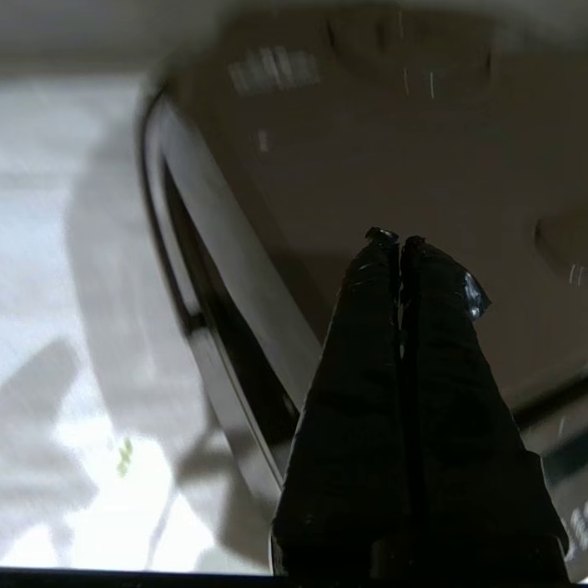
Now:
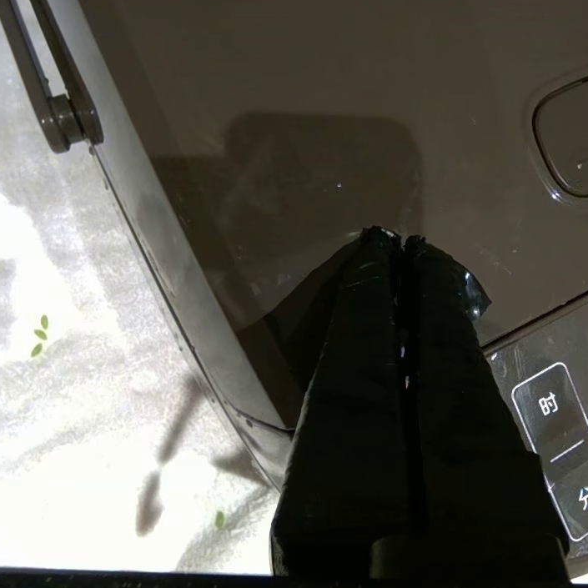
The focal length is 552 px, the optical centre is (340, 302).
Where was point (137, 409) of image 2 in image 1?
[186, 524]
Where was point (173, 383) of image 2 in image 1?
[214, 502]
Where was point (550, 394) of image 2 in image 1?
hidden
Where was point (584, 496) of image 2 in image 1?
hidden
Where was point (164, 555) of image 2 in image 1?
out of view
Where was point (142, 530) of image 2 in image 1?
out of view
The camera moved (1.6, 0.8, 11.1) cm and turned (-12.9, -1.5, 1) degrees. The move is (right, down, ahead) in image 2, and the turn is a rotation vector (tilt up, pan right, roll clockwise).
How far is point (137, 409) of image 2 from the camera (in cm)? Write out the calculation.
Same point in image 1: (186, 524)
Lens distortion: small
Without the rotation = (186, 524) rotated by (12.9, 1.5, -1) degrees = (213, 391)
Parallax in x = 213 - 137 = 76 px
Pixels from centre = 213 - 340 = -127 px
Depth = (focal length × move right - pixels from centre × move ahead) / parallax = (552 × 1.6 - (-127) × 11.1) / 76 = (883.2 - (-1409.7)) / 76 = 2292.9 / 76 = 30.2 cm
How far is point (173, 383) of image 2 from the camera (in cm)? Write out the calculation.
Same point in image 1: (214, 502)
Lens distortion: small
Without the rotation = (214, 502) rotated by (12.9, 1.5, -1) degrees = (238, 371)
Parallax in x = 238 - 173 = 65 px
Pixels from centre = 238 - 340 = -102 px
Depth = (focal length × move right - pixels from centre × move ahead) / parallax = (552 × 1.6 - (-102) × 11.1) / 65 = (883.2 - (-1132.2)) / 65 = 2015.4 / 65 = 31.0 cm
